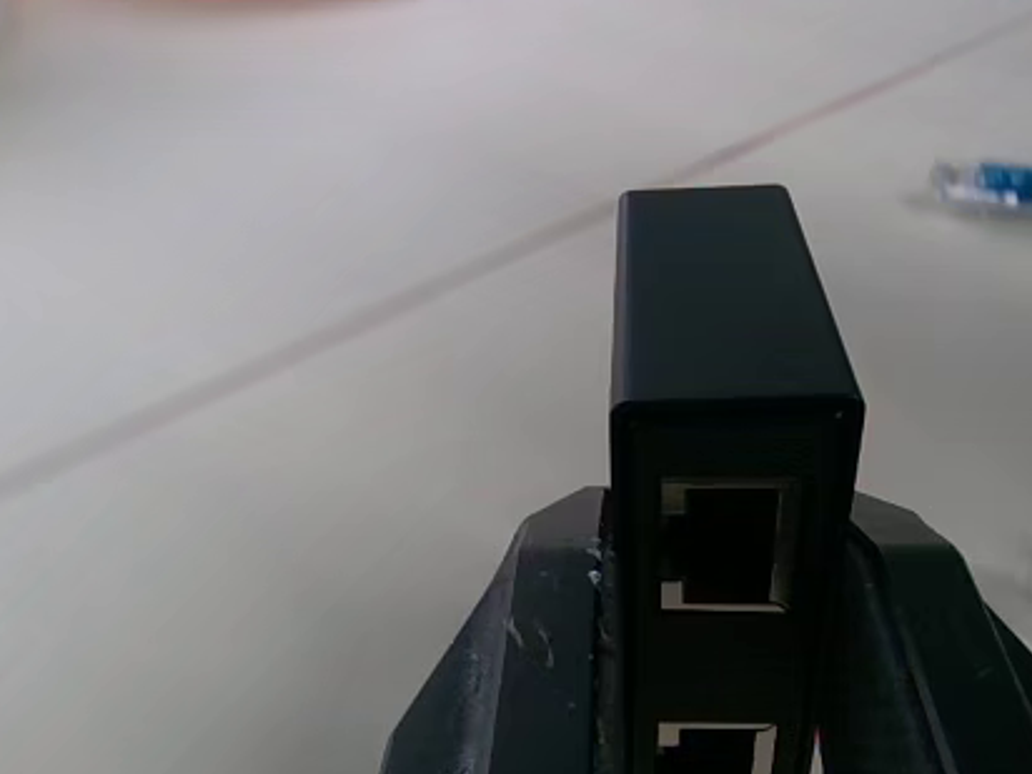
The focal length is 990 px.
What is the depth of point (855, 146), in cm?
30.4
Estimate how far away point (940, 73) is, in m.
0.361
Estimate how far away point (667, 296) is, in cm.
8.9
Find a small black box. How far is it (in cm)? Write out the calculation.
Location: (740, 407)
Edges: (612, 519), (847, 519)
Span in the image = 847 - 612 = 235 px
Real span ≈ 1.9 cm
Distance = focal length × real span / span in the image = 990 × 1.9 / 235 = 8.0 cm
